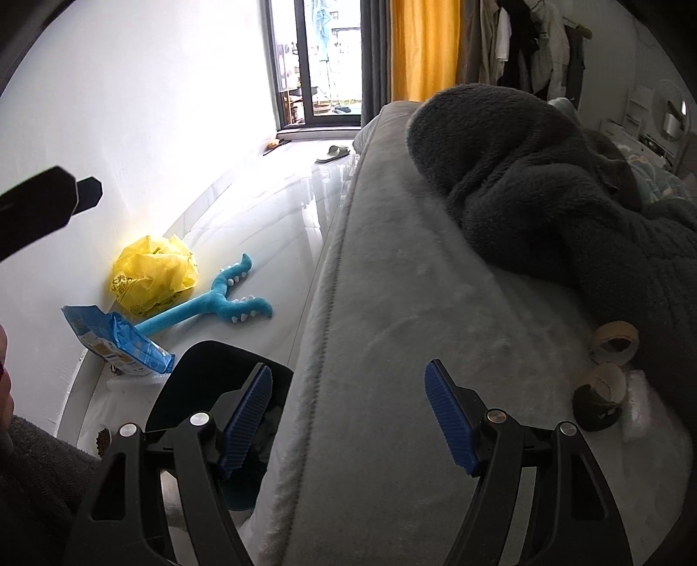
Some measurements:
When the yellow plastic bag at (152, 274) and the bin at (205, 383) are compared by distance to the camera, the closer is the bin.
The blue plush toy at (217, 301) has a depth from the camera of 29 inches.
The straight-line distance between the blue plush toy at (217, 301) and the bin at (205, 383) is 16 inches.
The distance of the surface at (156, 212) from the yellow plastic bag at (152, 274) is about 14 inches.
